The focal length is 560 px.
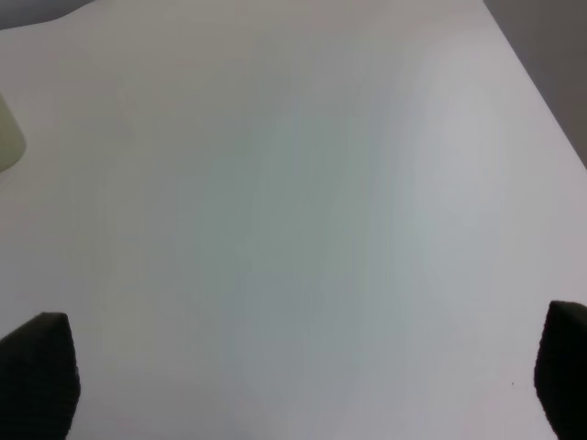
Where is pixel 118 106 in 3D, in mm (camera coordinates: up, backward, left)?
(108, -531, 167)

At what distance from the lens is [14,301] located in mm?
399

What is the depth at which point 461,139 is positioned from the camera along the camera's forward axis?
51.5cm

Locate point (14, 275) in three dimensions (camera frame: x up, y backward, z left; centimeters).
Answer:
(-4.0, -41.2, 20.5)

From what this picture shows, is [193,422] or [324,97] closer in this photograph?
[193,422]

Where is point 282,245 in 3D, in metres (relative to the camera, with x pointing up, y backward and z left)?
(-0.019, -0.435, 0.010)

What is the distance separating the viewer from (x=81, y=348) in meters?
0.378

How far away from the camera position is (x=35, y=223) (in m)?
0.442

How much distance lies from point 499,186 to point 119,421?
348 millimetres

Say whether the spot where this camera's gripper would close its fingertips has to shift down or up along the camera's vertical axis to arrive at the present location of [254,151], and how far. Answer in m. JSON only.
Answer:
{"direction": "up", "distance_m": 0.091}

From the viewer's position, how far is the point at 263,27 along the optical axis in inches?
24.35

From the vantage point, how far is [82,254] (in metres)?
0.425

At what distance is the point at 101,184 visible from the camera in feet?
1.538

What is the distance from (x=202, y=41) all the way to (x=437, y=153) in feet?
0.917

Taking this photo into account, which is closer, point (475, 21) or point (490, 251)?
point (490, 251)

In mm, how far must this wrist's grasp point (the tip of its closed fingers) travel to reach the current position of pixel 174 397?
265

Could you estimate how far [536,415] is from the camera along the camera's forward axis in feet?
1.180

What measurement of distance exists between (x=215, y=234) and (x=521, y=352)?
0.237 metres

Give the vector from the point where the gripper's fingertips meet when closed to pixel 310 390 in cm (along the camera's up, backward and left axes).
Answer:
(-8.0, -24.5, -0.7)

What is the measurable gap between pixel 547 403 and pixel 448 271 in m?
0.311

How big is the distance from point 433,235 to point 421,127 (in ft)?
0.410

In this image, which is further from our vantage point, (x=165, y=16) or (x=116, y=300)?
(x=165, y=16)

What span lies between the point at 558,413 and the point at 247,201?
361mm

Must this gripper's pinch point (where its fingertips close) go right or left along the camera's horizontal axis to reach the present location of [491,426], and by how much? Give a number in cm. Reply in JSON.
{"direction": "right", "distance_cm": 12.0}

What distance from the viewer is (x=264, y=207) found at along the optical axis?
1.498ft
